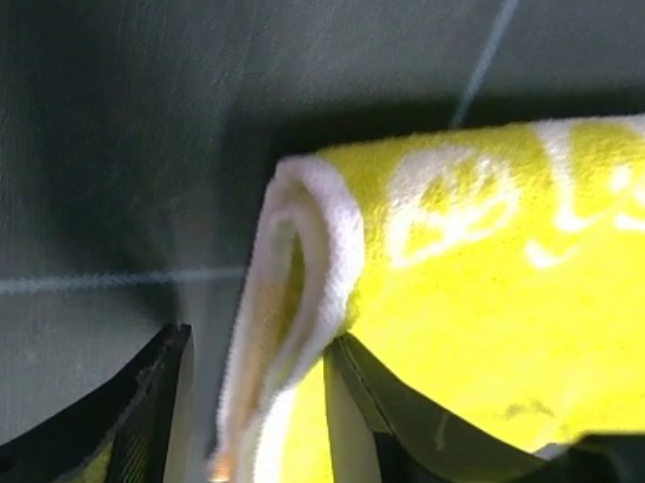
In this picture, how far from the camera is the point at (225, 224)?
13.8 cm

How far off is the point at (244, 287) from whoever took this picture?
15.3 cm

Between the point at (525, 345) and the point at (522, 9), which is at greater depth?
the point at (525, 345)

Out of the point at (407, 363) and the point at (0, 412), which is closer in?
the point at (0, 412)

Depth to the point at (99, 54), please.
10.4 cm

